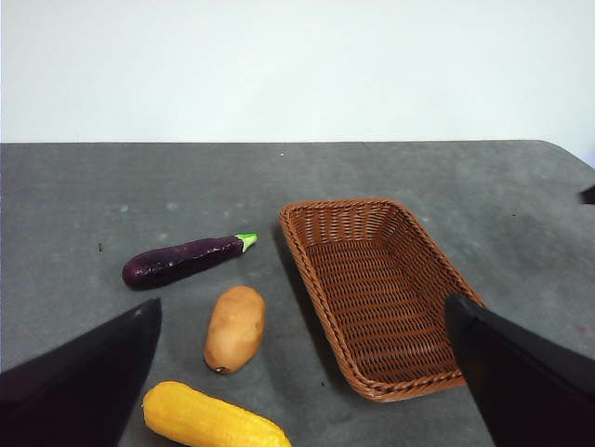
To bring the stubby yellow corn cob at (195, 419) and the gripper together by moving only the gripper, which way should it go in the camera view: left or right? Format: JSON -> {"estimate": "left"}
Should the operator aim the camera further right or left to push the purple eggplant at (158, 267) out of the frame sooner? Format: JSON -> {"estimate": "right"}
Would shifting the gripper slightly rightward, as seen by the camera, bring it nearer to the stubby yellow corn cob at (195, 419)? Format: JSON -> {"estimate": "no"}
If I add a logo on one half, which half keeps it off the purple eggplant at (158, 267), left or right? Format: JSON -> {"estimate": "right"}
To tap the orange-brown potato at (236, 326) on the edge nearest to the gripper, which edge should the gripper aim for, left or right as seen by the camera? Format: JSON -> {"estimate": "right"}
